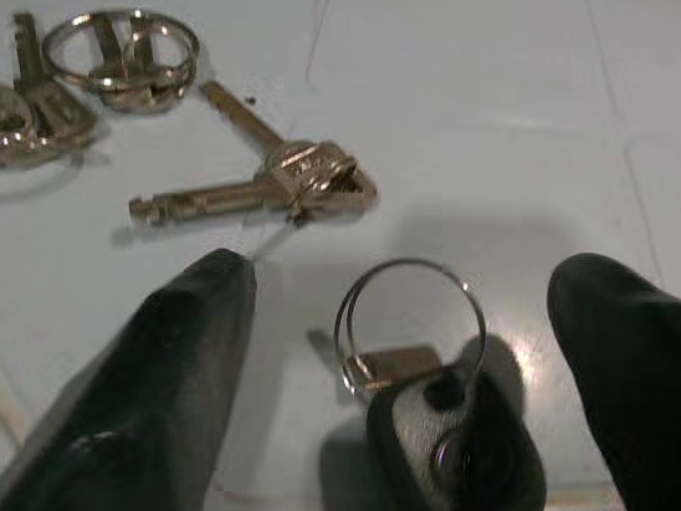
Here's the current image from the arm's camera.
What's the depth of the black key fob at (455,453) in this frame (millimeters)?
That's 90 millimeters.
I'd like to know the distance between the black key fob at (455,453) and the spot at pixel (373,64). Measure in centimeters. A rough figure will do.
That's roughly 12 centimeters.
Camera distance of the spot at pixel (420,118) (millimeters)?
Approximately 151 millimeters.
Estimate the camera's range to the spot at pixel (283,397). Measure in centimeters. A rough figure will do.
The camera is 10 centimeters from the spot at pixel (283,397).
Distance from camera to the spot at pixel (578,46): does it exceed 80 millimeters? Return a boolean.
true
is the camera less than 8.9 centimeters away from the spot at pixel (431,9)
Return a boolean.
false
